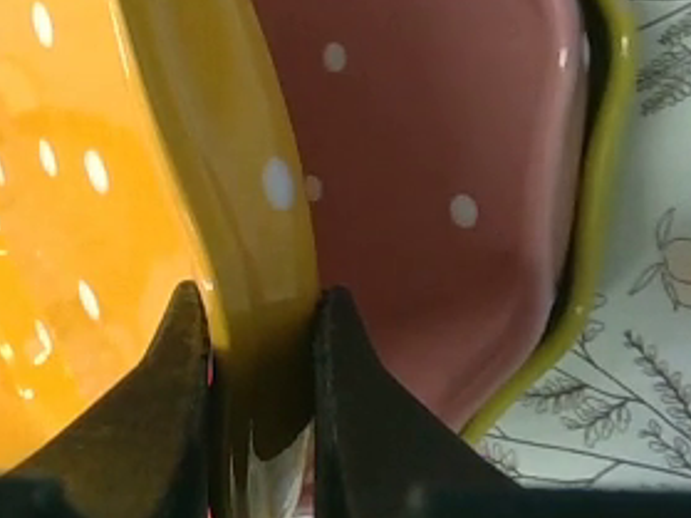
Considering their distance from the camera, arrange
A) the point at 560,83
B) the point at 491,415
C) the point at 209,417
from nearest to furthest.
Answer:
1. the point at 209,417
2. the point at 560,83
3. the point at 491,415

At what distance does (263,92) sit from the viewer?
119 millimetres

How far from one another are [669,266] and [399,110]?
6.0cm

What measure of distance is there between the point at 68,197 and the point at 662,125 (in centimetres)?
11.4

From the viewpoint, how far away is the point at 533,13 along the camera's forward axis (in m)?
0.158

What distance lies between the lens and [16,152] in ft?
0.640

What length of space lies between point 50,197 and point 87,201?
18 mm

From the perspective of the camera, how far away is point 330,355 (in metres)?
0.114

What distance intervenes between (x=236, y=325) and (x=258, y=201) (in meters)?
0.015

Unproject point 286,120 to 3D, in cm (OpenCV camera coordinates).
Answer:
(-0.8, -1.8, 12.2)

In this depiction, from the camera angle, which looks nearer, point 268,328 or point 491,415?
point 268,328

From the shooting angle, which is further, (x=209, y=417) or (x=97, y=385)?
(x=97, y=385)

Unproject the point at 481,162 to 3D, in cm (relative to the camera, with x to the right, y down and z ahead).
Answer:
(2.4, -1.7, 17.4)

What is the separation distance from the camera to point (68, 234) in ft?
0.620

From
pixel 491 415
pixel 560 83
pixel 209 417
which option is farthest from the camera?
pixel 491 415

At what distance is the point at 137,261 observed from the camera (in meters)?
0.167

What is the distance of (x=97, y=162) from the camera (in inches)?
6.51

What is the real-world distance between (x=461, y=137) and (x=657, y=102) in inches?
1.60

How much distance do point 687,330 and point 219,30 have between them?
11.9cm

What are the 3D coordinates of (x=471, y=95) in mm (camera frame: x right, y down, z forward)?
(22, -29, 174)

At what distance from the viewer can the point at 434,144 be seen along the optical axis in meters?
0.183

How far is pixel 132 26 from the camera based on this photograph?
0.105 metres

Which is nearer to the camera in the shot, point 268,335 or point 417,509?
point 417,509
